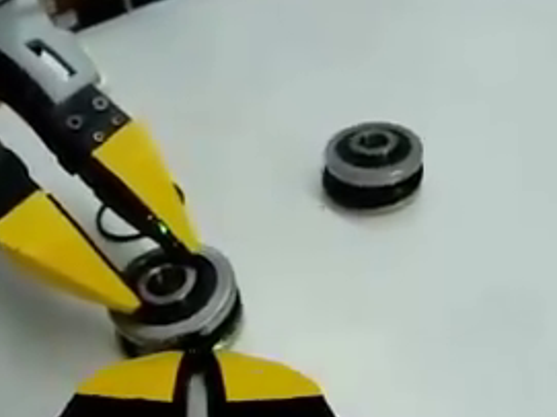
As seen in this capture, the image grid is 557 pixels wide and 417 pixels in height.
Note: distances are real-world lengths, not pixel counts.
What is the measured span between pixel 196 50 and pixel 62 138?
277mm

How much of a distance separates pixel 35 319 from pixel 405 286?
135 millimetres

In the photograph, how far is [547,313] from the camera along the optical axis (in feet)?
0.389

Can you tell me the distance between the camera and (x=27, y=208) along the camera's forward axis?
0.113 m

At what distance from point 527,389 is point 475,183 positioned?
0.312 feet

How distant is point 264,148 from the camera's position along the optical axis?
0.221 metres

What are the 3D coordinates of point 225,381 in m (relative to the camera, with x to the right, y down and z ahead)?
(-0.011, 0.040, 0.095)

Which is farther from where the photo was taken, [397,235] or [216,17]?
[216,17]

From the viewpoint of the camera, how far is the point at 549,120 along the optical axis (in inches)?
7.84

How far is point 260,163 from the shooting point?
0.692ft

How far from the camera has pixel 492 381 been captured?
107 millimetres

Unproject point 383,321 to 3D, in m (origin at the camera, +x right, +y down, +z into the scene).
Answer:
(0.034, 0.036, 0.131)

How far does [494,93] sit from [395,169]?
0.391 ft

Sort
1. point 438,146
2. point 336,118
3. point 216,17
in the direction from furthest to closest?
point 216,17 → point 336,118 → point 438,146

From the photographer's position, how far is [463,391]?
4.22 inches

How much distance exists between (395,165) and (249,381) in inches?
3.95

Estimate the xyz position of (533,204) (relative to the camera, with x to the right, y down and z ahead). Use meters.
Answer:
(0.105, 0.003, 0.156)

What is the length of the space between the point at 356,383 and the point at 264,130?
0.155 metres

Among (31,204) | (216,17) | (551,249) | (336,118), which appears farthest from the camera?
(216,17)

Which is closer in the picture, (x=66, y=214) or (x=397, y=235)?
(x=66, y=214)

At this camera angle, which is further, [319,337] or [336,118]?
[336,118]

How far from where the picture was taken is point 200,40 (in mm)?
402

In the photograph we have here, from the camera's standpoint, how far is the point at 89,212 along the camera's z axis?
0.650 feet
